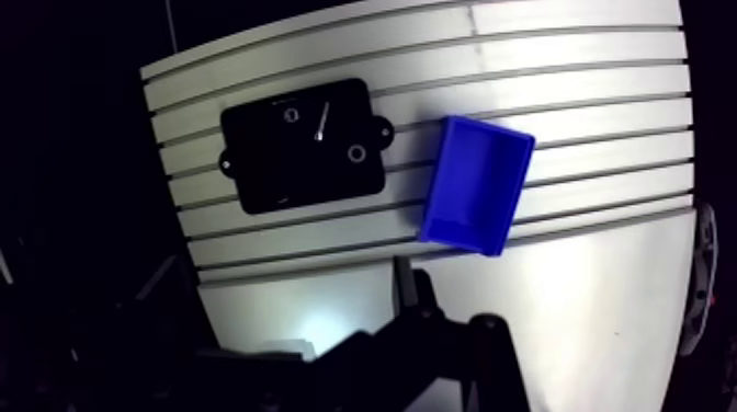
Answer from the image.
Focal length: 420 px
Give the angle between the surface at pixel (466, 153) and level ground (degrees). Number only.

2

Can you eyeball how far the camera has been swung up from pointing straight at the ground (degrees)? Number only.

16

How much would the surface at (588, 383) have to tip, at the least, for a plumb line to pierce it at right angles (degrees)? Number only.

0

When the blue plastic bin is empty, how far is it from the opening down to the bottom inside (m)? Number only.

0.07

